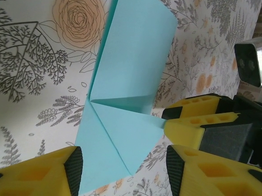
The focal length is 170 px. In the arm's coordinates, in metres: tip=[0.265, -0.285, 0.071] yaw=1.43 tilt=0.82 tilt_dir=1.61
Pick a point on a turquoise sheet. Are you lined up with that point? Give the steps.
Turquoise sheet: pixel (133, 49)
Spot straight below the gripper: (70, 119)
Error right in the image ≈ 0.070 m
Error up in the image ≈ 0.046 m
Image right, in the arm's axes = (cos(yaw), sin(yaw)) = (cos(1.43), sin(1.43)) = (0.140, 0.990)
Image up, in the arm's axes = (-sin(yaw), cos(yaw)) = (-0.990, 0.140)
Move = error right × image right + error up × image up = 0.070 × (0.140, 0.990) + 0.046 × (-0.990, 0.140) = (-0.036, 0.076) m
Goal = tip + move = (0.265, -0.285) + (-0.036, 0.076) = (0.229, -0.209) m
Length of the move = √((-0.036)² + 0.076²) = 0.084 m
Lined up (within 0.02 m)? 0.084 ≥ 0.02, so no
